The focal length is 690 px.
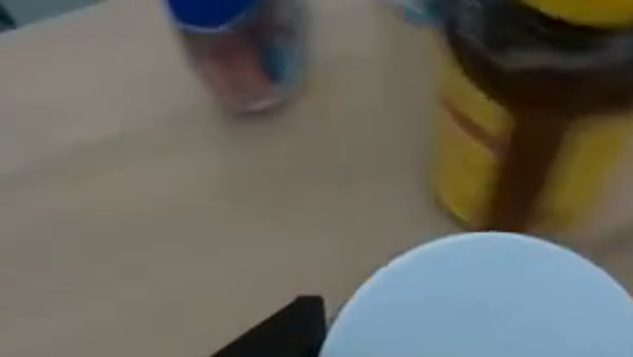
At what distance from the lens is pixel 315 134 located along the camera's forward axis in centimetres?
29.3

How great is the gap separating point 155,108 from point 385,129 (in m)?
0.098

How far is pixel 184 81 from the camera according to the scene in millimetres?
311

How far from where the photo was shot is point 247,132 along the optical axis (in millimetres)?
297

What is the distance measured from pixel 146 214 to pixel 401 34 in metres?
0.134

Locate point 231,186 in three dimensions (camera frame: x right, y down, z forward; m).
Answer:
(-0.033, 0.004, 0.286)

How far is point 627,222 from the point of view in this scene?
0.261 m

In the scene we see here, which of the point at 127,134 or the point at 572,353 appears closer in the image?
the point at 572,353

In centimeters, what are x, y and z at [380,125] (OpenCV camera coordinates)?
(2.8, -2.2, 29.1)

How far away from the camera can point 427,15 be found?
30.6cm

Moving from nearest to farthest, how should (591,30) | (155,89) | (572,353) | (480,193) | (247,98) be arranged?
(572,353) → (591,30) → (480,193) → (247,98) → (155,89)

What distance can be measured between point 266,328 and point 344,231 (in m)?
0.181

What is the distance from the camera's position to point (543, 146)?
189mm

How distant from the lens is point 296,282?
0.266 m

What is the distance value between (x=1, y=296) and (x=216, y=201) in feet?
0.284

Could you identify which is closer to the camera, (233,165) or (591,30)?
(591,30)

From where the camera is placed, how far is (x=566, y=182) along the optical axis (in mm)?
209

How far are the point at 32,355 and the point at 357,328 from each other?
0.697 ft

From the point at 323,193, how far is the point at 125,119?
9.2cm

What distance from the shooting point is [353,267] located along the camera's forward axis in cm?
26.6

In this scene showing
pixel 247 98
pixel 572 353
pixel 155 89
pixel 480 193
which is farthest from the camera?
pixel 155 89

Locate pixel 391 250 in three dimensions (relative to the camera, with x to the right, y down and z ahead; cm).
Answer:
(3.0, 2.8, 26.7)

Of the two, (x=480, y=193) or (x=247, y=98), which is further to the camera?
(x=247, y=98)
